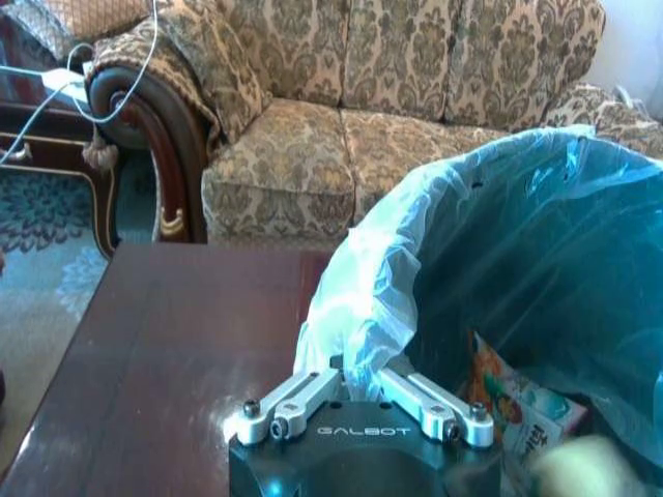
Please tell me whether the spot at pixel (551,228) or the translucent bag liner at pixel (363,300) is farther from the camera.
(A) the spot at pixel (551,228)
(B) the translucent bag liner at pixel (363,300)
A
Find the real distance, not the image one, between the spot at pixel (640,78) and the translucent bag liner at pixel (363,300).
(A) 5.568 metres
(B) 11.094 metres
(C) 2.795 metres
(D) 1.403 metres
C
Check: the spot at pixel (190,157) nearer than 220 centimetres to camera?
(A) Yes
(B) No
A
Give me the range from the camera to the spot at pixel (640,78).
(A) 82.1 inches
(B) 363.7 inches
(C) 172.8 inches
A
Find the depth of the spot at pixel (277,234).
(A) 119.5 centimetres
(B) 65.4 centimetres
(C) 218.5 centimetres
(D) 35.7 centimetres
A
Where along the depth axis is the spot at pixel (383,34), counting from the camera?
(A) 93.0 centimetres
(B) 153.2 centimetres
B
